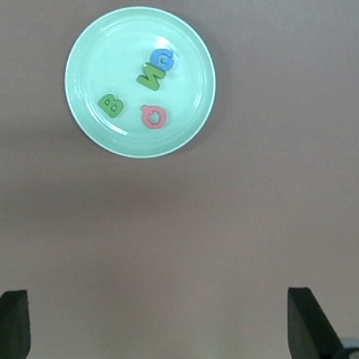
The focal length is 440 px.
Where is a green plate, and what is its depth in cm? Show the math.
Location: (86, 50)
Endpoints: (65, 82), (215, 82)
Size in pixels = 215 - 65 = 150 px
True size ≈ 19.8 cm
Depth = focal length × true size / size in pixels = 440 × 19.8 / 150 = 58.1 cm
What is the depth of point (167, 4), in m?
0.580
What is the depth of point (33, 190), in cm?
63.1
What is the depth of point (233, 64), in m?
0.593
